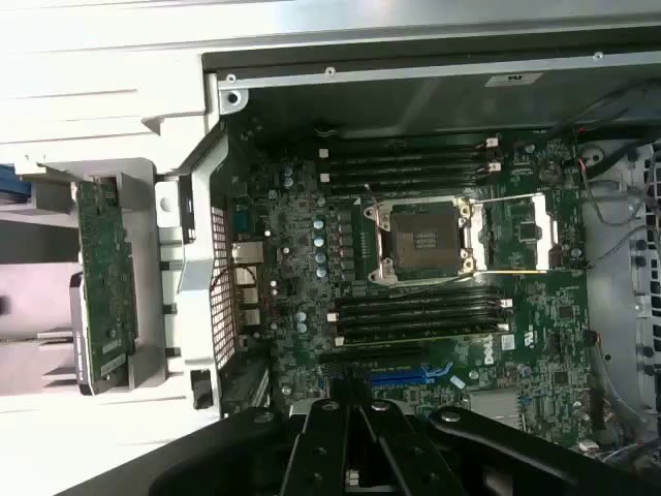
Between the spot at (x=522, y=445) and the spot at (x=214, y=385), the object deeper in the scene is the spot at (x=214, y=385).
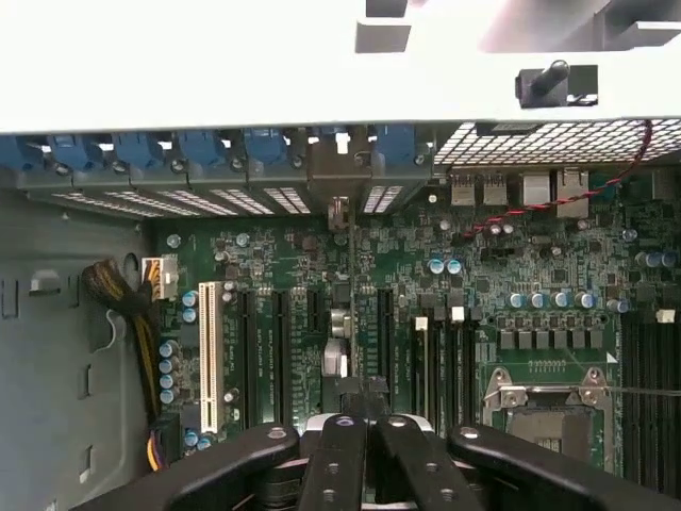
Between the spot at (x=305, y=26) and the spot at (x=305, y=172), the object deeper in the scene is the spot at (x=305, y=26).
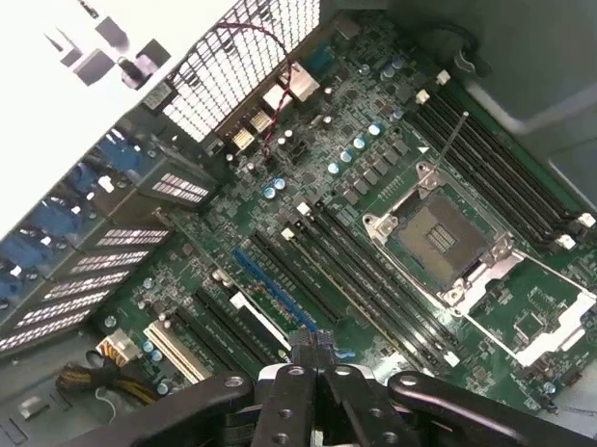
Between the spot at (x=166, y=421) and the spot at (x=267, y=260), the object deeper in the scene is the spot at (x=267, y=260).
